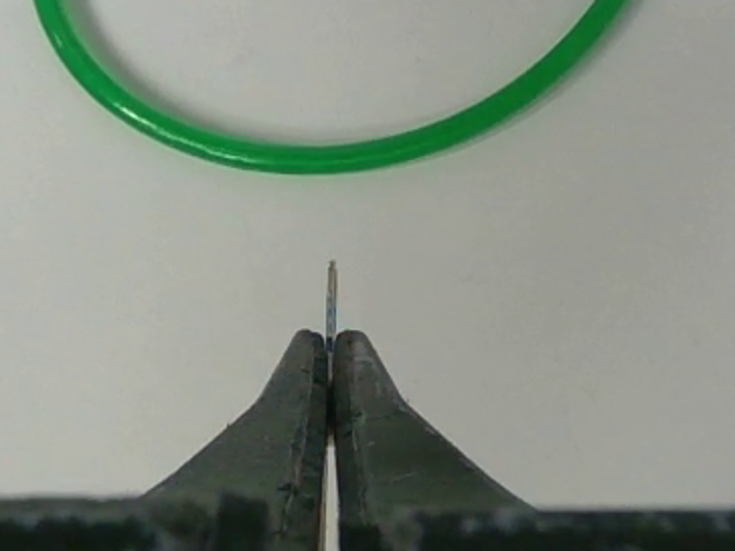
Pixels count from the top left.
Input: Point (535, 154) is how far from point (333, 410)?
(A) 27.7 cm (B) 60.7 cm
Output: A
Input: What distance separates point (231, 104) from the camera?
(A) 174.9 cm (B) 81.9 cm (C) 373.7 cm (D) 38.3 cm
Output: D
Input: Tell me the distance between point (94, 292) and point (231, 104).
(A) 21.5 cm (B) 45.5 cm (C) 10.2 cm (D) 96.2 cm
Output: C
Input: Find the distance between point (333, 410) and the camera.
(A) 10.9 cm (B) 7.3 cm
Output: A
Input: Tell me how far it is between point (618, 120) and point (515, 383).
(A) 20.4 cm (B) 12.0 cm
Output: B
